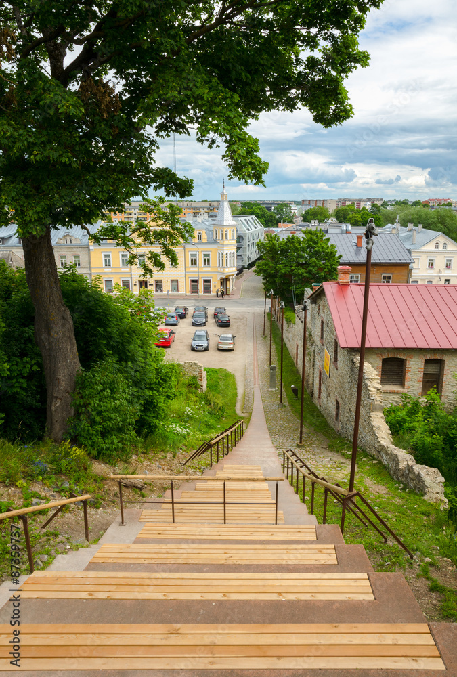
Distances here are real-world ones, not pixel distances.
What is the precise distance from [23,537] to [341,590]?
16.4ft

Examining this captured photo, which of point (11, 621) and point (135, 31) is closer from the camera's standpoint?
point (11, 621)

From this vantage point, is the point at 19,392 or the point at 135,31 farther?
the point at 19,392

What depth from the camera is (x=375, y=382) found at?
59.5 ft

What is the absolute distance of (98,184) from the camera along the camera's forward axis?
30.6 ft

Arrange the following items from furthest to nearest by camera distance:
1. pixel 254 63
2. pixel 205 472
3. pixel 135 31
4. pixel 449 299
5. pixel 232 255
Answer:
pixel 232 255 > pixel 449 299 > pixel 205 472 > pixel 254 63 > pixel 135 31

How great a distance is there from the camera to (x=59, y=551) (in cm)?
721

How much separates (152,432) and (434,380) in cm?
1255

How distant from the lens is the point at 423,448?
1524cm

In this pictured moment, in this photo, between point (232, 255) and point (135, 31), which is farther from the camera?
point (232, 255)

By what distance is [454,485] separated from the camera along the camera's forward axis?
14.1 m

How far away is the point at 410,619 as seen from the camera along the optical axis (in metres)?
4.87

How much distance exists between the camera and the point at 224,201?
68.0m

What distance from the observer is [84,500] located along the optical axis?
748cm

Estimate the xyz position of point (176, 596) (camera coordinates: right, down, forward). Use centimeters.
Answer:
(-58, 285, 511)

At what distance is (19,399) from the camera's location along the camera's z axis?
461 inches

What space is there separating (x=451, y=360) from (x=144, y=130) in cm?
1570

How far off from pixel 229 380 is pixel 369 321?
14.4 m

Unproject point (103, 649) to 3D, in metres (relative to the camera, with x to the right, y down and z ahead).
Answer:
(-1.16, 2.90, 4.31)

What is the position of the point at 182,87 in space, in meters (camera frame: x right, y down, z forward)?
(-0.89, -4.84, 8.91)

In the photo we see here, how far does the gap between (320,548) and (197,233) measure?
6301cm

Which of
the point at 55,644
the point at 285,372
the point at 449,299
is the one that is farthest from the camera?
the point at 285,372

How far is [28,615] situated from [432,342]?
18191 mm
